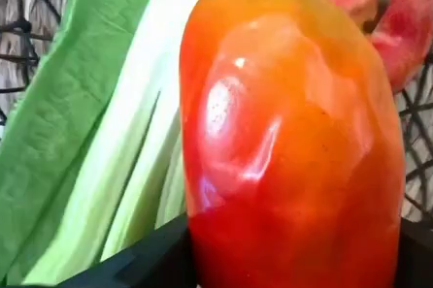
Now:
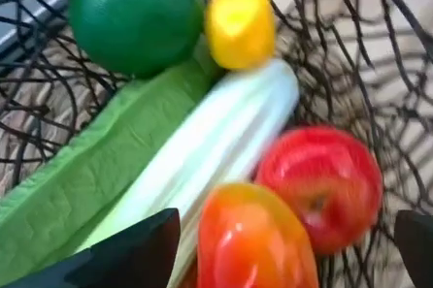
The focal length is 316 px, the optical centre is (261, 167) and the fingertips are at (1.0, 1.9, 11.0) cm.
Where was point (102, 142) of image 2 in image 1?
[70, 39]
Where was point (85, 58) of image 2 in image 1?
out of view
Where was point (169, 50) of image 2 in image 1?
out of view
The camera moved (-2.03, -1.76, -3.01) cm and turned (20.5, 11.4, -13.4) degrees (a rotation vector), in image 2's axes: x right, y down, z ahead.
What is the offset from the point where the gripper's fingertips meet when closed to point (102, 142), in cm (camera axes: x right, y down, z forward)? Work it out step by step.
In image 1: (70, 39)
Lens distortion: small
Without the rotation = (70, 39) rotated by (-20.5, -11.4, 13.4) degrees = (24, 101)
Disparity in x = 24 - 102 = -78 px
Pixels from centre = 24 - 261 = -237 px
Depth = (focal length * move right - pixels from centre * move ahead) / disparity = (316 * (-2.03) - (-237) * (-3.01)) / (-78) = (-641.48 - 713.37) / (-78) = -1354.85 / (-78) = 17.4 cm
Right of the camera = (x - centre x) * depth / focal length = (102 - 261) * 17.4 / 316 = -8.8 cm
Down from the camera = (y - centre y) * depth / focal length = (142 - 167) * 17.4 / 316 = -1.4 cm
Offset = (right, down, depth) - fingertips = (-8.8, -1.4, 17.4) - (1.0, 1.9, 11.0) = (-9.8, -3.3, 6.4) cm
Would the fingertips close on that exact spot? no
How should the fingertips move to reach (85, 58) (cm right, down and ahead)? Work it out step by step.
In image 1: out of view, so can't triangulate
Estimated depth: about 25.7 cm
Right of the camera: about -14.4 cm
Down from the camera: about -9.0 cm
Offset = (right, down, depth) - fingertips = (-14.4, -9.0, 25.7) - (1.0, 1.9, 11.0) = (-15.4, -10.9, 14.7) cm
Would the fingertips close on that exact spot? no
